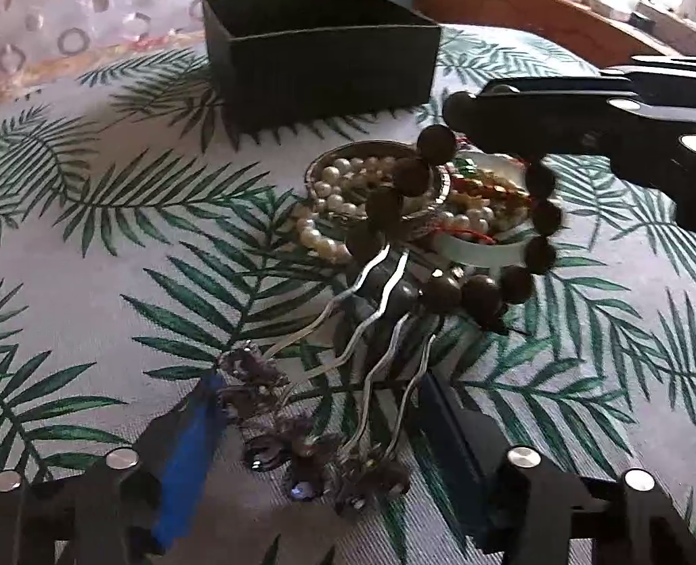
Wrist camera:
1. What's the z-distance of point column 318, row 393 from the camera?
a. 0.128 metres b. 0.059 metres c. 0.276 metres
a.
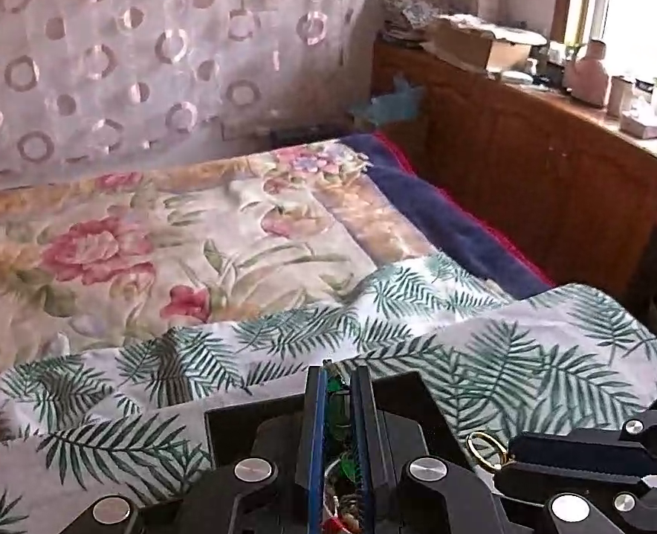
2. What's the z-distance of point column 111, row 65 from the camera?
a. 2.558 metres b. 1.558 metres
b.
